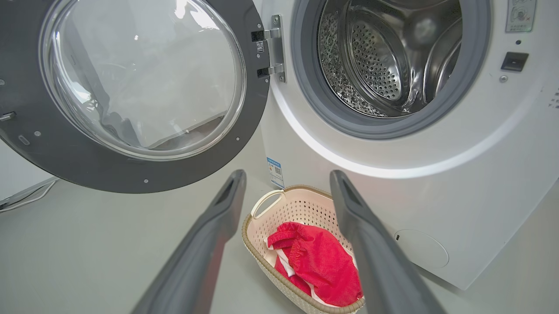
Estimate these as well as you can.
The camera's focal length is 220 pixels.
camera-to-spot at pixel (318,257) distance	417 mm
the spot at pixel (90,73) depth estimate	277 mm
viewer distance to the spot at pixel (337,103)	450 mm
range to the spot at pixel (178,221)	668 mm
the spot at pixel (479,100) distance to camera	270 mm
